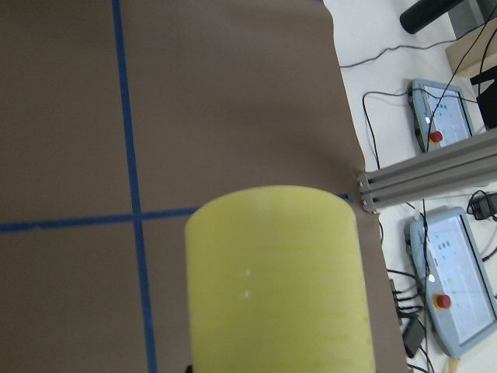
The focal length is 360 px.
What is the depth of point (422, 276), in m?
0.749
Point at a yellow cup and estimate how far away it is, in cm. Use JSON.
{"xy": [276, 291], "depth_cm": 11.2}
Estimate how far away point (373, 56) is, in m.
0.908
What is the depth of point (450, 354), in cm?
74.8
